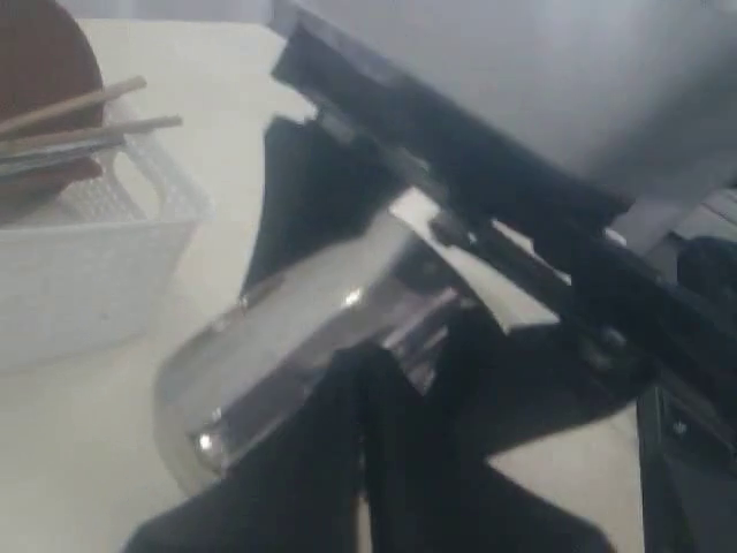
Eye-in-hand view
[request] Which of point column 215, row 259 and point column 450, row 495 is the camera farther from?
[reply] Point column 215, row 259
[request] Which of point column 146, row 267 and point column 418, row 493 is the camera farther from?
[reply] Point column 146, row 267
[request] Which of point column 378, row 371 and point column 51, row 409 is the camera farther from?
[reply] Point column 51, row 409
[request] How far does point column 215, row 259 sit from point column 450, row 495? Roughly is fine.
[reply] 37 cm
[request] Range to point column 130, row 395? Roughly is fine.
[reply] 30 cm
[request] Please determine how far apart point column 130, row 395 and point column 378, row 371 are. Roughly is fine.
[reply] 24 cm
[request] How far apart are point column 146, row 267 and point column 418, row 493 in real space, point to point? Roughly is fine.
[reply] 25 cm
